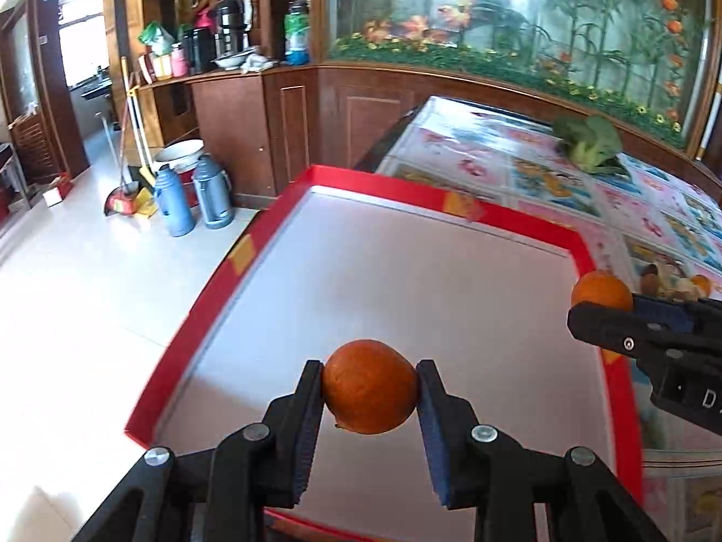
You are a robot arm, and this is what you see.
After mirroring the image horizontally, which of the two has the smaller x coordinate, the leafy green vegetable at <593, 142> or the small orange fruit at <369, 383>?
the leafy green vegetable
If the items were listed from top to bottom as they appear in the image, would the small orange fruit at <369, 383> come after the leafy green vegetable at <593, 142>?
yes
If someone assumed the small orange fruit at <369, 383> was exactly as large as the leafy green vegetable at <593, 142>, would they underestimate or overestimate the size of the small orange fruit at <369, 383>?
overestimate
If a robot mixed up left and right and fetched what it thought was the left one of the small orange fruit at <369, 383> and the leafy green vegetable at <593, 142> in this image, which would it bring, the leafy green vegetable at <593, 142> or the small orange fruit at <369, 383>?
the leafy green vegetable
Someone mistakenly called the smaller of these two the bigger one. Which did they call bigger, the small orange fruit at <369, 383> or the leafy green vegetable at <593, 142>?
the small orange fruit
